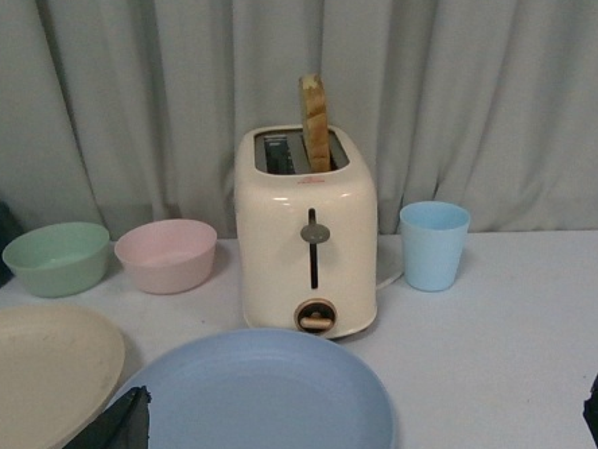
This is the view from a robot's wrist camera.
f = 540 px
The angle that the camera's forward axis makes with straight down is 64 deg.
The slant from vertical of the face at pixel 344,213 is 15 deg.
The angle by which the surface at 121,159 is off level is 87 deg.
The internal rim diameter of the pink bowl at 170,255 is 10 cm.
